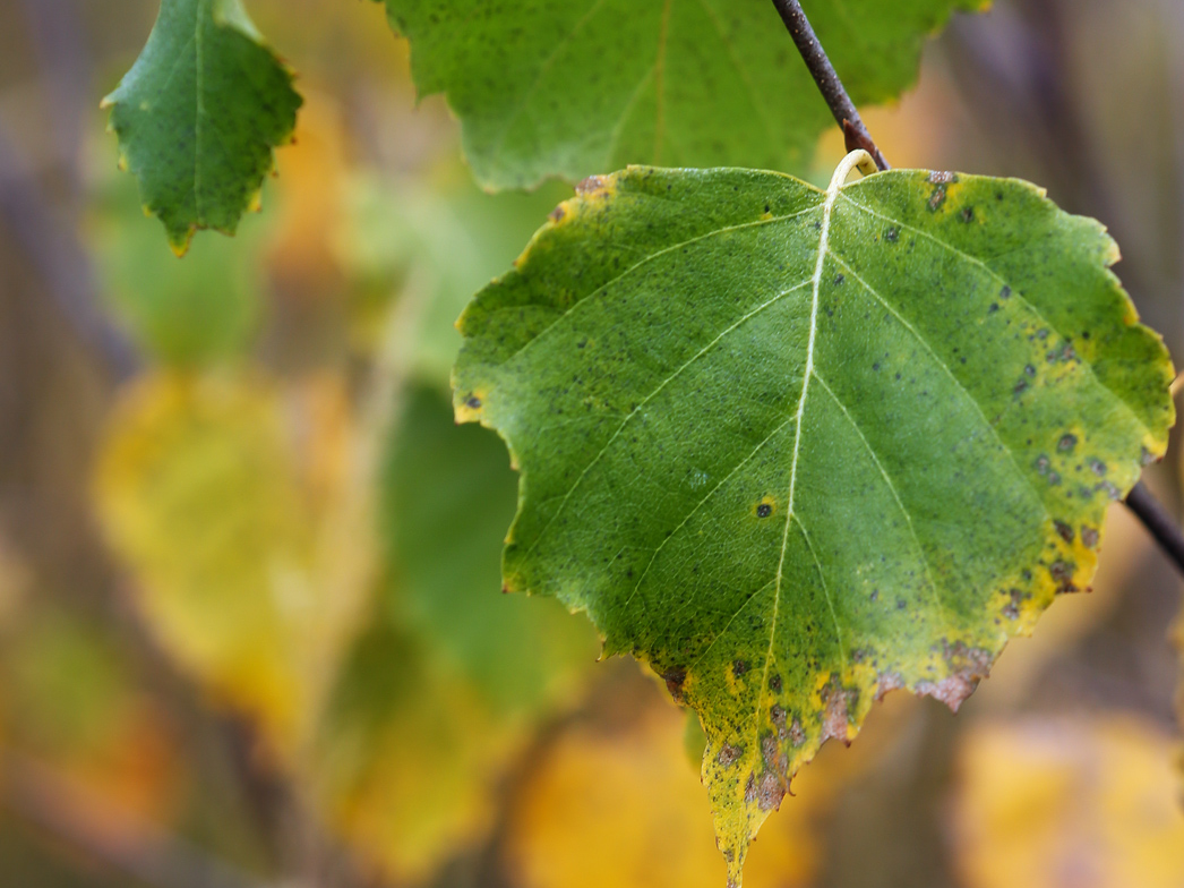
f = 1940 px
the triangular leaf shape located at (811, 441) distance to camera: 13 cm
